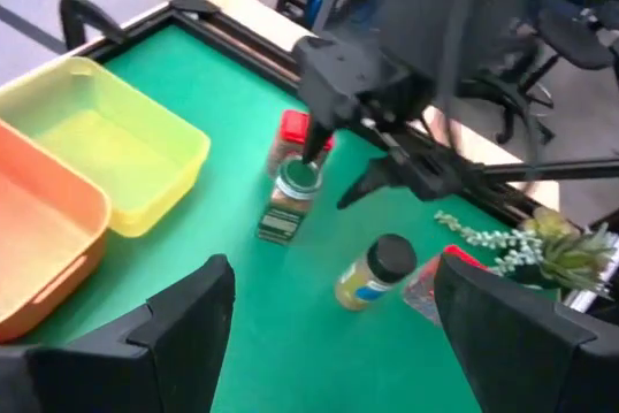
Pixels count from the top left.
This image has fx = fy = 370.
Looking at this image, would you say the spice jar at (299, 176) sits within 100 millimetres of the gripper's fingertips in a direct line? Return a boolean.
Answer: false
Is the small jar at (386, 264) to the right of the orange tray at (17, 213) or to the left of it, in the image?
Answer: right
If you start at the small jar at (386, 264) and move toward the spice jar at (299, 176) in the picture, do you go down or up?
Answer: up
